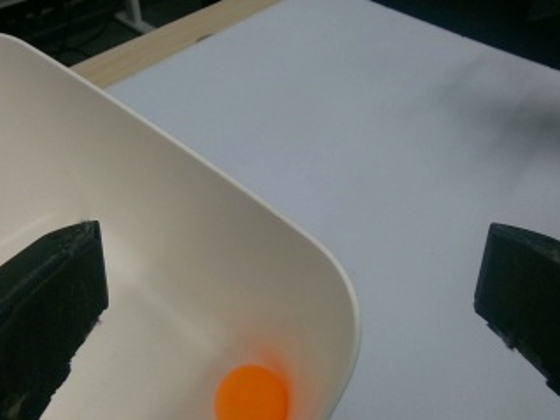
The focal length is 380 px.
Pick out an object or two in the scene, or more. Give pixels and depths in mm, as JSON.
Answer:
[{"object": "white bin", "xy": [149, 202], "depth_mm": 208}]

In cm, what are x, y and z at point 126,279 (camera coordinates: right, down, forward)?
(-11.1, 5.0, 27.0)

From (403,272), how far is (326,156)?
5.60 inches

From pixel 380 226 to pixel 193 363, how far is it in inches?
7.70

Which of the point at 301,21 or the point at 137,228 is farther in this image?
the point at 301,21

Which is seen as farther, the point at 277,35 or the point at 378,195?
the point at 277,35

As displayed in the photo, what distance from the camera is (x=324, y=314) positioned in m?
0.14

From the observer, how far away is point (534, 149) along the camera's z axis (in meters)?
0.43

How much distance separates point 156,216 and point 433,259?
0.753 feet

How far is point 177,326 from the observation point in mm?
251

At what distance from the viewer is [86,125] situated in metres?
0.20

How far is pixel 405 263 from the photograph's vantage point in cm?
32.0

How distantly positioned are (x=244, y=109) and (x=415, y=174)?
0.20 metres

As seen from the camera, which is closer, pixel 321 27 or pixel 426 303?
pixel 426 303

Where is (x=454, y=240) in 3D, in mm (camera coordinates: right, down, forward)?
(151, 27, 339)

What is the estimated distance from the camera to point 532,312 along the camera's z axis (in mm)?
78

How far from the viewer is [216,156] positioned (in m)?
0.38

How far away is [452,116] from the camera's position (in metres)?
0.46
